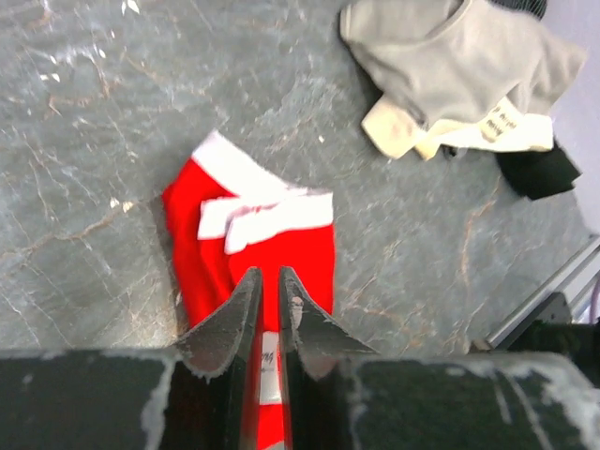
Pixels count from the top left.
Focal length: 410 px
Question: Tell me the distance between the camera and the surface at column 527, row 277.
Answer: 48.3 cm

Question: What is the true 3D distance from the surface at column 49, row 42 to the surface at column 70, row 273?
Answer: 12.6 cm

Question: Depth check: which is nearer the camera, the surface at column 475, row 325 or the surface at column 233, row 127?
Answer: The surface at column 233, row 127

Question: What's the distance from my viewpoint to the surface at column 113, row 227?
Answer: 21.5 cm

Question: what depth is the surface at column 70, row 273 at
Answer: 19.8 cm

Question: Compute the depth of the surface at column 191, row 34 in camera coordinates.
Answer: 26.8 cm

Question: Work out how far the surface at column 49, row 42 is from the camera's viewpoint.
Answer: 21.1 cm

